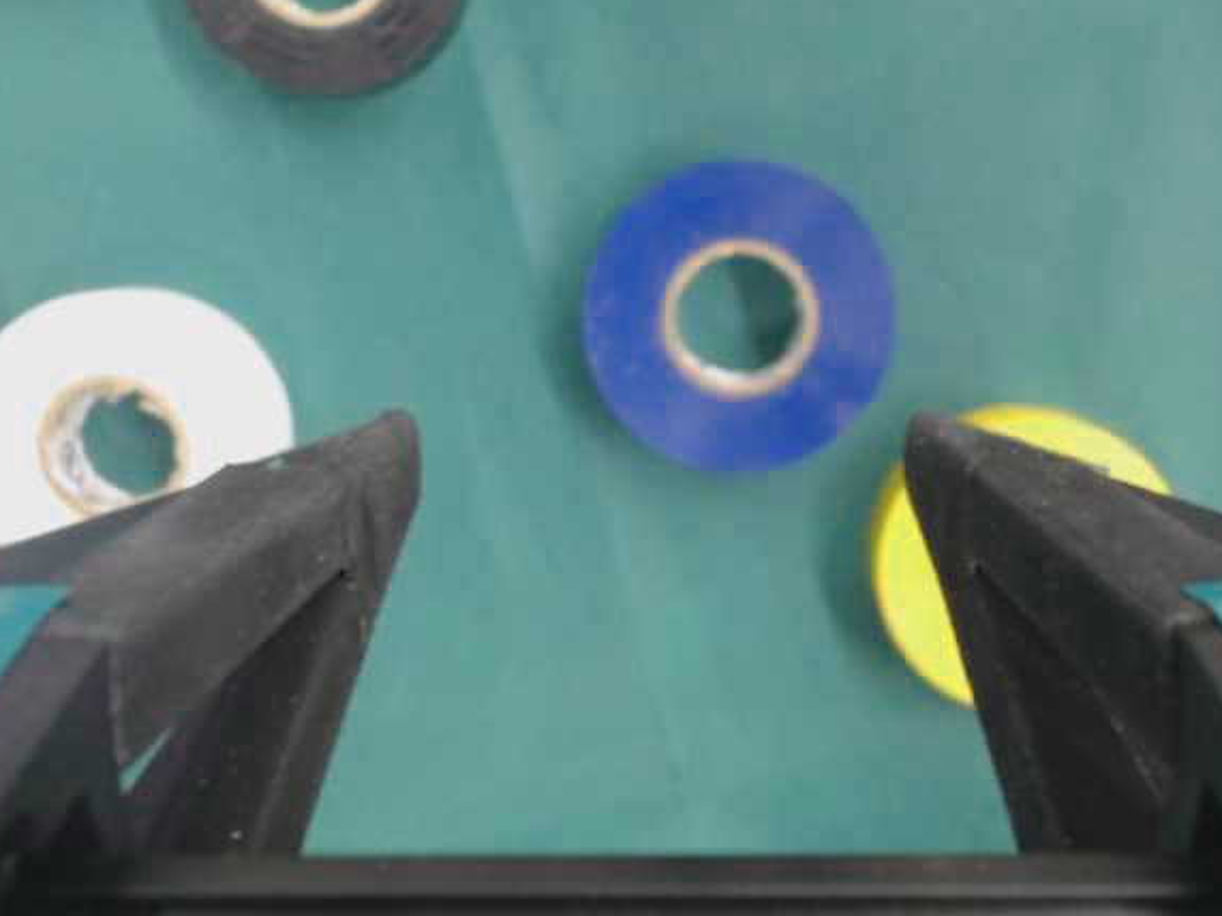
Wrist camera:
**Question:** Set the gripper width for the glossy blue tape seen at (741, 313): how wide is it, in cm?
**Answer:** About 7.5 cm

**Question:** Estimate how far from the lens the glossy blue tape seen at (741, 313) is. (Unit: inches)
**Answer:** About 13.5 in

